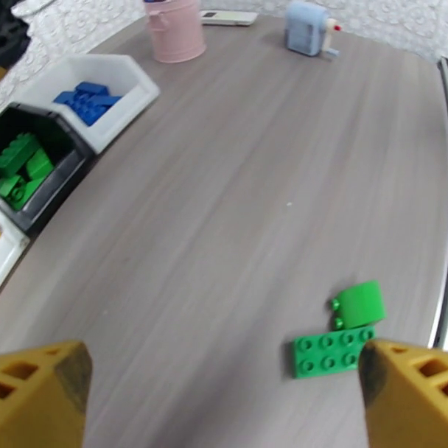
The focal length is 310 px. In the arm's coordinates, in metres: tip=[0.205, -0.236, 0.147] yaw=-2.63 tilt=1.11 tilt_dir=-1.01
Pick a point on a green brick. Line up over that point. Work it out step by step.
Green brick: at (326, 354)
Going straight down, the gripper lands at: (240, 387)
Offset right in the image ≈ 0.063 m
Offset up in the image ≈ 0.018 m
Image right, in the arm's axes = (cos(yaw), sin(yaw)) = (cos(-2.63), sin(-2.63)) = (-0.872, -0.490)
Image up, in the arm's axes = (-sin(yaw), cos(yaw)) = (0.490, -0.872)
Move = offset right × image right + offset up × image up = 0.063 × (-0.872, -0.490) + 0.018 × (0.490, -0.872) = (-0.046, -0.047) m
New position = tip + move = (0.205, -0.236) + (-0.046, -0.047) = (0.159, -0.283) m
Length of the move = √((-0.046)² + (-0.047)²) = 0.066 m
Lined up before the move (within 0.02 m)? 0.066 ≥ 0.02, so no
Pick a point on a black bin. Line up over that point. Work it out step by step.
Black bin: at (71, 156)
Going straight down, the gripper lands at: (240, 387)
Offset right in the image ≈ -0.169 m
Offset up in the image ≈ 0.213 m
Image right, in the arm's axes = (cos(yaw), sin(yaw)) = (cos(-2.63), sin(-2.63)) = (-0.872, -0.490)
Image up, in the arm's axes = (-sin(yaw), cos(yaw)) = (0.490, -0.872)
Move = offset right × image right + offset up × image up = -0.169 × (-0.872, -0.490) + 0.213 × (0.490, -0.872) = (0.252, -0.103) m
New position = tip + move = (0.205, -0.236) + (0.252, -0.103) = (0.457, -0.339) m
Length of the move = √(0.252² + (-0.103)²) = 0.272 m
Lined up before the move (within 0.02 m)? 0.272 ≥ 0.02, so no
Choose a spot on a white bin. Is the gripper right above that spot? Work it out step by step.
White bin: at (116, 72)
Going straight down, the gripper lands at: (240, 387)
Offset right in the image ≈ -0.144 m
Offset up in the image ≈ 0.353 m
Image right, in the arm's axes = (cos(yaw), sin(yaw)) = (cos(-2.63), sin(-2.63)) = (-0.872, -0.490)
Image up, in the arm's axes = (-sin(yaw), cos(yaw)) = (0.490, -0.872)
Move = offset right × image right + offset up × image up = -0.144 × (-0.872, -0.490) + 0.353 × (0.490, -0.872) = (0.299, -0.237) m
New position = tip + move = (0.205, -0.236) + (0.299, -0.237) = (0.504, -0.473) m
Length of the move = √(0.299² + (-0.237)²) = 0.382 m
Lined up (within 0.02 m)? 0.382 ≥ 0.02, so no
